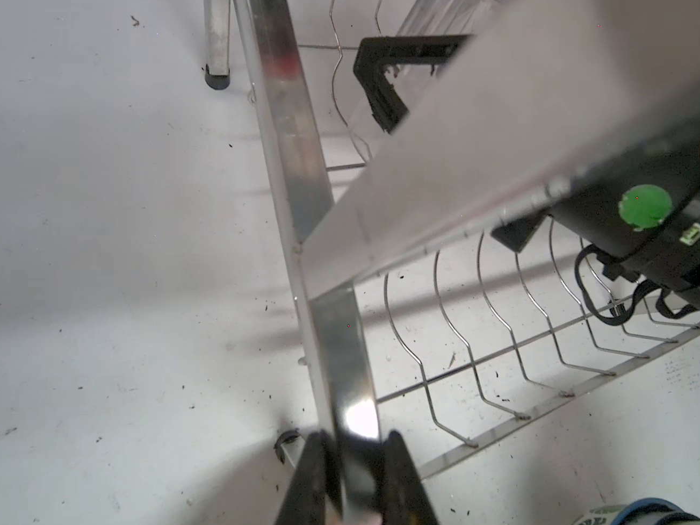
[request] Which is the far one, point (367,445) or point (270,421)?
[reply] Point (270,421) is further.
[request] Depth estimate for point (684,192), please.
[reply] That's 124 millimetres.
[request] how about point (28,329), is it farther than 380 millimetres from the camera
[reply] Nope
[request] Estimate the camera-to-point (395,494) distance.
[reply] About 69 millimetres from the camera.
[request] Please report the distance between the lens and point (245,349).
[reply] The depth is 219 millimetres.
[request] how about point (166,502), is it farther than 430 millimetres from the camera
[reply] Nope
